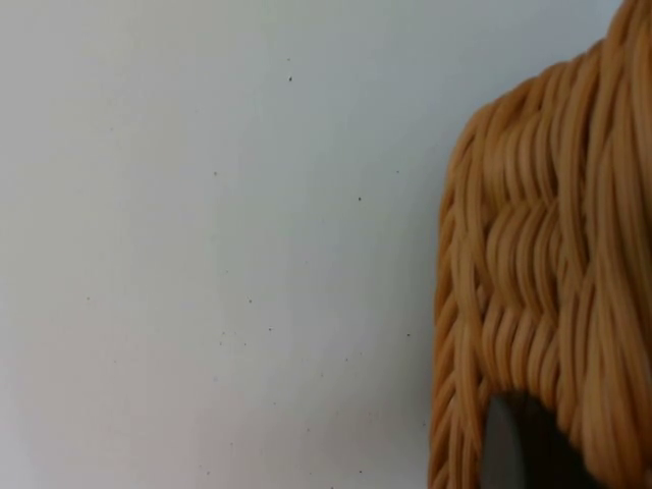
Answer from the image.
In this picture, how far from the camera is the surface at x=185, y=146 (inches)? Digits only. 7.5
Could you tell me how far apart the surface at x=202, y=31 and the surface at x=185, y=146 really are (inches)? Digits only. 1.4
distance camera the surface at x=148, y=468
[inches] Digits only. 7.2
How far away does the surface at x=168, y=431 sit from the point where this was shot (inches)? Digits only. 7.4
